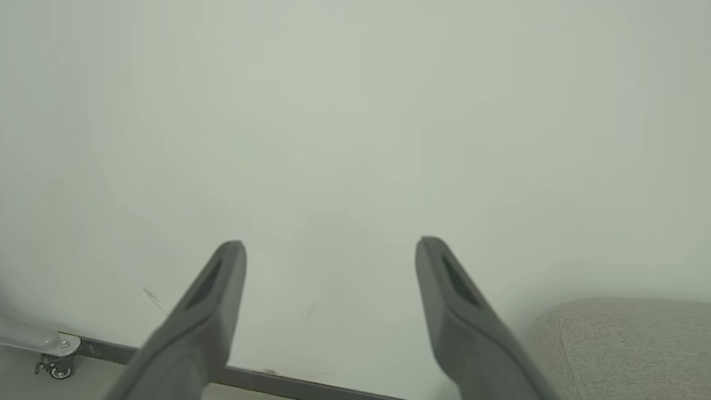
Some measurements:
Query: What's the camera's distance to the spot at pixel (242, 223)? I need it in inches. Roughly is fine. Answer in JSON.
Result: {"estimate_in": 21}
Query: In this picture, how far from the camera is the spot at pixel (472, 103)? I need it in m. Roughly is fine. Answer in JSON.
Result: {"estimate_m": 0.43}
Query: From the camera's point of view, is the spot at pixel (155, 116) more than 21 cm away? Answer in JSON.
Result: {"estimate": true}
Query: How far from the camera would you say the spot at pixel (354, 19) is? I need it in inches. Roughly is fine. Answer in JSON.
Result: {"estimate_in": 16}
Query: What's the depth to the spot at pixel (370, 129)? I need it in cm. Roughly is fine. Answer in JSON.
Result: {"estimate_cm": 46}
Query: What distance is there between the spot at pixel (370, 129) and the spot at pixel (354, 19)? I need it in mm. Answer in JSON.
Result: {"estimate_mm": 105}
